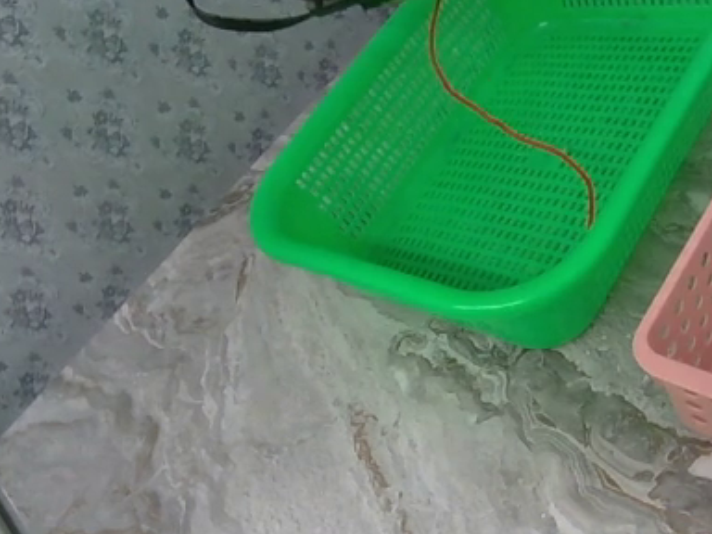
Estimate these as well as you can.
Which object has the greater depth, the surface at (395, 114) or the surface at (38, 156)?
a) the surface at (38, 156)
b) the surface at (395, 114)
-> a
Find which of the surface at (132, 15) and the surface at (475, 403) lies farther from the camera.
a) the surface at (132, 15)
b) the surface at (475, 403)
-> a
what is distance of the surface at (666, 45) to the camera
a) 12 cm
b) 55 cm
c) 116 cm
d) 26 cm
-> b
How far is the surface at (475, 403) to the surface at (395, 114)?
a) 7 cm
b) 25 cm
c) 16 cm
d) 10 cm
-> b
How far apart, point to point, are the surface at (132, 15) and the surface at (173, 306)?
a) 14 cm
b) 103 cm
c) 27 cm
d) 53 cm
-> c
